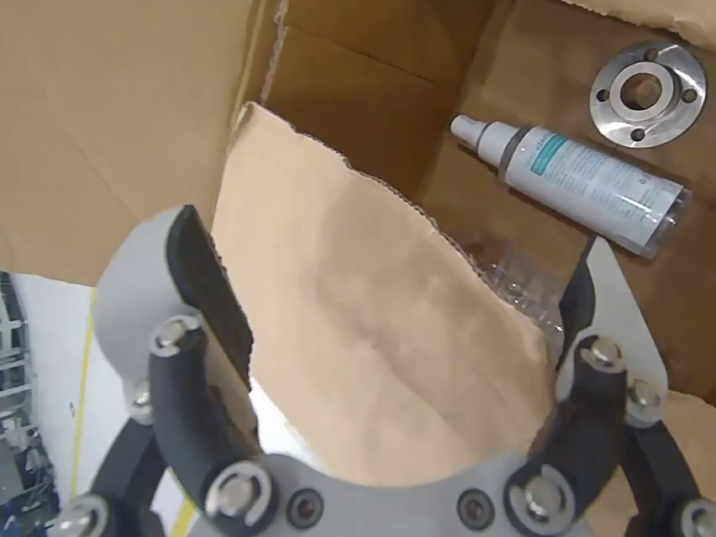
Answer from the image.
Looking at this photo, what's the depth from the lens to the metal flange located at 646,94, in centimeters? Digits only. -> 20.4
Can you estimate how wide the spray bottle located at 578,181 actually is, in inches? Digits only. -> 1.5
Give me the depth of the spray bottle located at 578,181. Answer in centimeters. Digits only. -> 20.8
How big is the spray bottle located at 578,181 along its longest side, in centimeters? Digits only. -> 13.8
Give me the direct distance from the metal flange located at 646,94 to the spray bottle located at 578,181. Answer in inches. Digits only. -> 2.3
